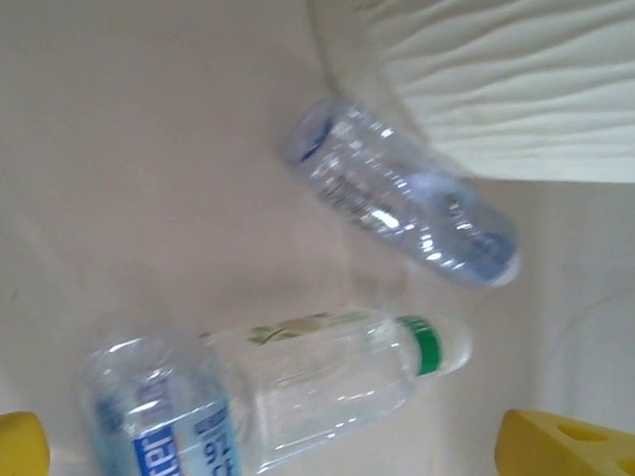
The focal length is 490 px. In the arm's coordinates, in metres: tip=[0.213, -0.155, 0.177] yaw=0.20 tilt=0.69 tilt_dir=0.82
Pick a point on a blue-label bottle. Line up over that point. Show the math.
Blue-label bottle: at (174, 456)
Going straight down, the gripper lands at: (79, 311)
Gap right in the picture ~ 0.022 m
Gap up in the picture ~ -0.051 m
Picture right, in the arm's axes = (cos(yaw), sin(yaw)) = (cos(0.20), sin(0.20)) = (0.980, 0.199)
Picture up, in the arm's axes = (-sin(yaw), cos(yaw)) = (-0.199, 0.980)
Move = gap right * picture right + gap up * picture up = 0.022 * (0.980, 0.199) + (-0.051) * (-0.199, 0.980) = (0.032, -0.046) m
Goal = tip + move = (0.213, -0.155) + (0.032, -0.046) = (0.245, -0.201) m
Length of the move = sqrt(0.032**2 + (-0.046)**2) = 0.056 m
Lined up to begin with (within 0.02 m)? 0.056 >= 0.02, so no
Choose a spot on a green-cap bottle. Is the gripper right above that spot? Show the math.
Green-cap bottle: at (325, 380)
Going straight down, the gripper lands at: (79, 311)
Gap right in the picture ~ 0.097 m
Gap up in the picture ~ -0.035 m
Picture right, in the arm's axes = (cos(yaw), sin(yaw)) = (cos(0.20), sin(0.20)) = (0.980, 0.199)
Picture up, in the arm's axes = (-sin(yaw), cos(yaw)) = (-0.199, 0.980)
Move = gap right * picture right + gap up * picture up = 0.097 * (0.980, 0.199) + (-0.035) * (-0.199, 0.980) = (0.102, -0.015) m
Goal = tip + move = (0.213, -0.155) + (0.102, -0.015) = (0.315, -0.170) m
Length of the move = sqrt(0.102**2 + (-0.015)**2) = 0.103 m
Lined up (within 0.02 m)? 0.103 >= 0.02, so no
